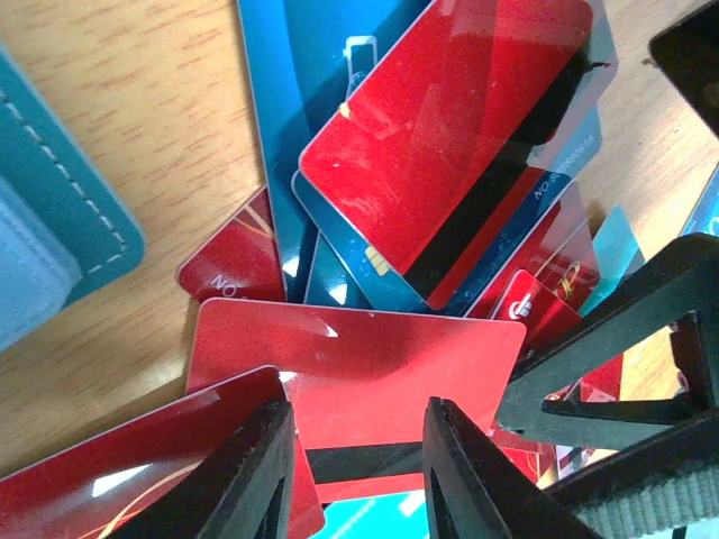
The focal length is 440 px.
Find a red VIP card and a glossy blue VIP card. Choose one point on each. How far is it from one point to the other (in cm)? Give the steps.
Red VIP card: at (236, 264), depth ≈ 8.5 cm
Glossy blue VIP card: at (310, 49), depth ≈ 7.7 cm
Difference across the image ≈ 4.1 cm
Depth difference = 8.5 - 7.7 = 0.8 cm
Distance = √(difference across the image² + depth difference²) = √(4.1² + 0.8²) = 4.2 cm
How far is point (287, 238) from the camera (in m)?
0.086
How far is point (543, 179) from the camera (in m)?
0.118
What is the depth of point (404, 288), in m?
0.102
